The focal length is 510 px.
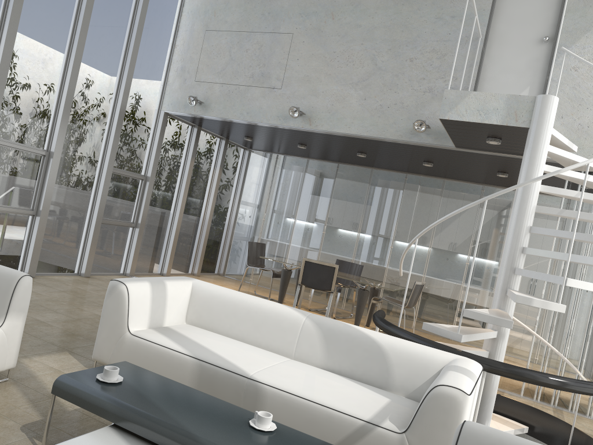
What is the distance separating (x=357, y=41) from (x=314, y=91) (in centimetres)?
87

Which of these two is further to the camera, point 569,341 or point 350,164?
point 350,164

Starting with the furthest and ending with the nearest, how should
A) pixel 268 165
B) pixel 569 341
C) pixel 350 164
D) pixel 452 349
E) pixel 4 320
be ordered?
pixel 268 165 → pixel 350 164 → pixel 569 341 → pixel 452 349 → pixel 4 320

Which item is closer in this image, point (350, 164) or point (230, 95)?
point (230, 95)

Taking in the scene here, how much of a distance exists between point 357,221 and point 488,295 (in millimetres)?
2626

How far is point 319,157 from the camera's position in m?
9.75

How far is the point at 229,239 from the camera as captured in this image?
10.7 meters

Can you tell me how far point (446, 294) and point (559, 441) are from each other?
3.77 metres

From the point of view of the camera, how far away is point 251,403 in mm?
3197

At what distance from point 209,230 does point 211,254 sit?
0.65m

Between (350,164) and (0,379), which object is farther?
(350,164)

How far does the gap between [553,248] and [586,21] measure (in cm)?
260

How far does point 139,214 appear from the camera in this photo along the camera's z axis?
819 cm

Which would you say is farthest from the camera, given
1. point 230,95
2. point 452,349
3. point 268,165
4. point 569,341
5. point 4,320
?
point 268,165

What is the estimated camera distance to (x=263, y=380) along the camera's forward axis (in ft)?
10.6

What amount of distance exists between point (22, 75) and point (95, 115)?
46.6 inches

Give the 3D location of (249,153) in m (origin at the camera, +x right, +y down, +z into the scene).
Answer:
(-0.98, -1.43, 10.69)

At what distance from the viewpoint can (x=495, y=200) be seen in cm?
861

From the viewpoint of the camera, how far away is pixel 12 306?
317cm

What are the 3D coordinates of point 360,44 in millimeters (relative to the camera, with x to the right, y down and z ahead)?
(860, -2385, 6901)

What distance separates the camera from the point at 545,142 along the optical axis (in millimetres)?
4680

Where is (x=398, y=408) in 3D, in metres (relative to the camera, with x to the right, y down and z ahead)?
(0.63, 1.15, 3.19)

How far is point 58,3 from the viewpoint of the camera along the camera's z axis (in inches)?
248
